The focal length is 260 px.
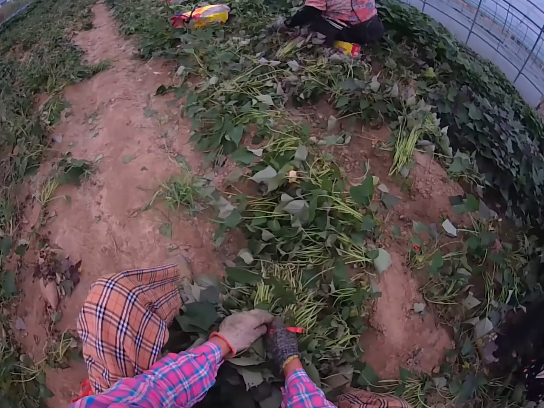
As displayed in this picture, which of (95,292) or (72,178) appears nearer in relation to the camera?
(95,292)

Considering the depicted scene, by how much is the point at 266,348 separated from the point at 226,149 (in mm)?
743

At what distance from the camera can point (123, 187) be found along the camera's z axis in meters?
0.911

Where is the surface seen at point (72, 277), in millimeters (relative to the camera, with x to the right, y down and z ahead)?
(-647, 232, 638)

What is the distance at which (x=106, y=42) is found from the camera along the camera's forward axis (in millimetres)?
1743

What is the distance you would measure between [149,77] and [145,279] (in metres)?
1.457

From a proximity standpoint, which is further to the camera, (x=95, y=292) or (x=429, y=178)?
(x=429, y=178)

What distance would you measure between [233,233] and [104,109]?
103.1cm

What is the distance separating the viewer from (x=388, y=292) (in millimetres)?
714

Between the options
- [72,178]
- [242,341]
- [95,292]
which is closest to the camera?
[95,292]

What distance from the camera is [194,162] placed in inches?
41.65

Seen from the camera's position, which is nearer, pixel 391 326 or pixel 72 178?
pixel 391 326

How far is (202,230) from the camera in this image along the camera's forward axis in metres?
0.900

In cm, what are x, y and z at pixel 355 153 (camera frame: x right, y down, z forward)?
(37.7, -23.1, 112.3)

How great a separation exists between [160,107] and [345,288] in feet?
4.054

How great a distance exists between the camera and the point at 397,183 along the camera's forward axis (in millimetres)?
1010

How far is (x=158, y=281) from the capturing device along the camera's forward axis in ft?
1.662

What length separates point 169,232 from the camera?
0.830 metres

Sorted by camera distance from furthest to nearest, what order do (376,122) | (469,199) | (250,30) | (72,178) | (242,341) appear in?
(250,30)
(376,122)
(72,178)
(469,199)
(242,341)

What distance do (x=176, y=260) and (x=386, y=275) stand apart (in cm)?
65.2

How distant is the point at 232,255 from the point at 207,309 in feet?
1.079

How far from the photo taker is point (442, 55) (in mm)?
1391

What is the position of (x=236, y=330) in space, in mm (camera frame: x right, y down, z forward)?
(-75, 265, 498)
